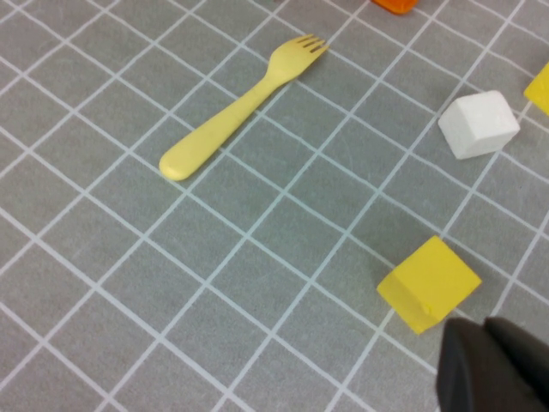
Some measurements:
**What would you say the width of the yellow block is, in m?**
0.052 m.

